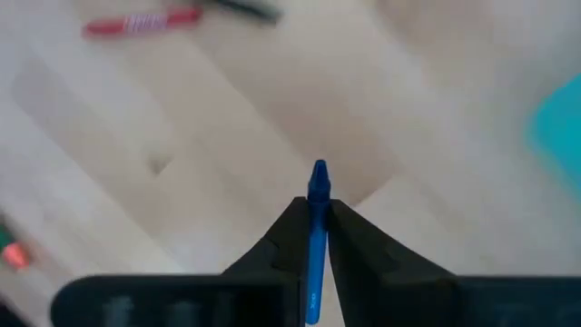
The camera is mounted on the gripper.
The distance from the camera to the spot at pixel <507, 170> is 7.2in.
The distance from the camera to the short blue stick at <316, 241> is 3.9in.
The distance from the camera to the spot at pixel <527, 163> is 7.1in.
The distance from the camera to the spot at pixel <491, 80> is 6.8in.
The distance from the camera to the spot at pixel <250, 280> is 1.4in.
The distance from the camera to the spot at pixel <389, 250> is 2.7in.
